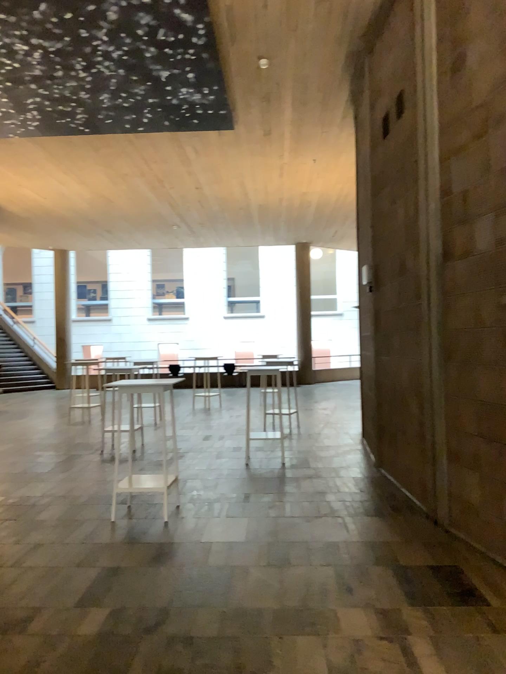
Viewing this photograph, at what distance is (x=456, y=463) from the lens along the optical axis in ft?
13.8

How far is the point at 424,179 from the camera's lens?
182 inches

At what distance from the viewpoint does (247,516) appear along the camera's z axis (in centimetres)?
472

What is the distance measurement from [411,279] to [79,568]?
3.48 m

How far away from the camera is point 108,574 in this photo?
369 centimetres

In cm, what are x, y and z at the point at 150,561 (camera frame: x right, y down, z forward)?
(-71, 155, 388)

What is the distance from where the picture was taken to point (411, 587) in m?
3.41

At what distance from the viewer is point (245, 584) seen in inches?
137

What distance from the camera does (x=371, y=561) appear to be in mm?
3820

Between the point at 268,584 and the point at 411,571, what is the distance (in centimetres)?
94

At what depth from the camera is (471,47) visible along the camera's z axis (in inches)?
154

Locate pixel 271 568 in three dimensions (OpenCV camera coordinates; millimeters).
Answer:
(114, 1531, 3695)

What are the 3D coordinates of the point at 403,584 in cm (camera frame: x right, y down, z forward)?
(91, 152, 345)

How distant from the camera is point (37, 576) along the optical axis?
12.1ft
